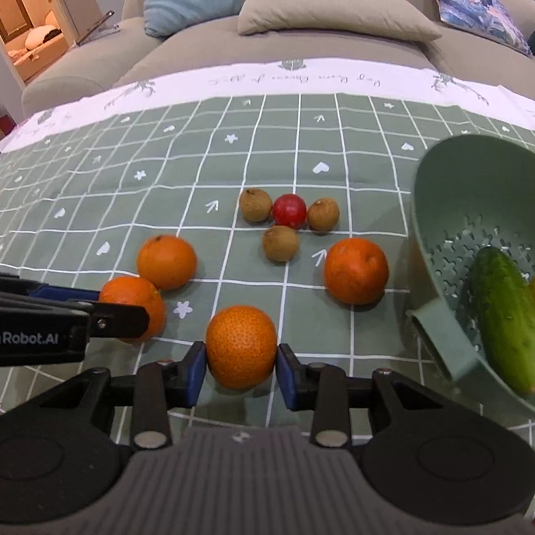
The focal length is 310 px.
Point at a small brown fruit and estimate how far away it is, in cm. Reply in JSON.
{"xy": [279, 240], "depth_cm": 21.0}
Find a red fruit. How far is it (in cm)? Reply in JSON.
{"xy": [288, 210], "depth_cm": 22.6}
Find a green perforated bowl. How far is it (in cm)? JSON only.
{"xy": [480, 190], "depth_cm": 18.0}
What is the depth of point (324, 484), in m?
0.042
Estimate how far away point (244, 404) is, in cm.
17.7
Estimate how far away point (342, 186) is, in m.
0.253
